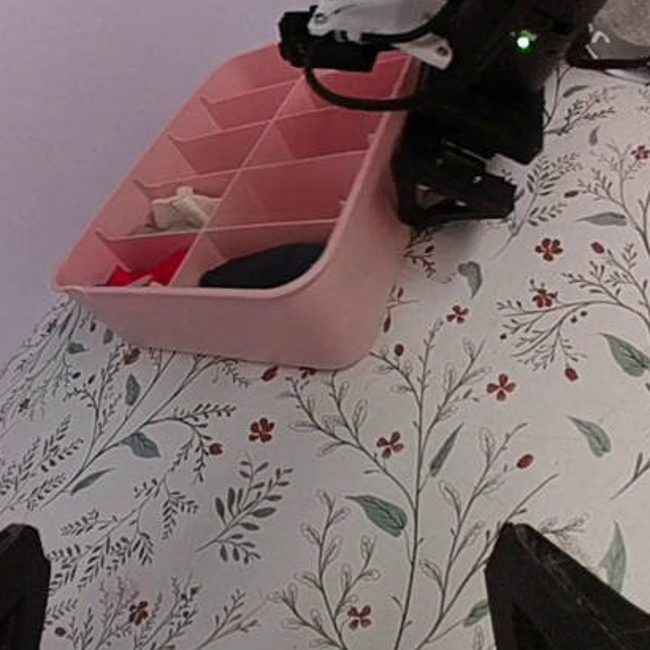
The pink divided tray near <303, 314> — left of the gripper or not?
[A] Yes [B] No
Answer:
B
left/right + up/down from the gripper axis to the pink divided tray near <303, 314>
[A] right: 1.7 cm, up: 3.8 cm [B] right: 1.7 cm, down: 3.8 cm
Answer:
B
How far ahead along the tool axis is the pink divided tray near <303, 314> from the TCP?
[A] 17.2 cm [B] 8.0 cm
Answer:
A
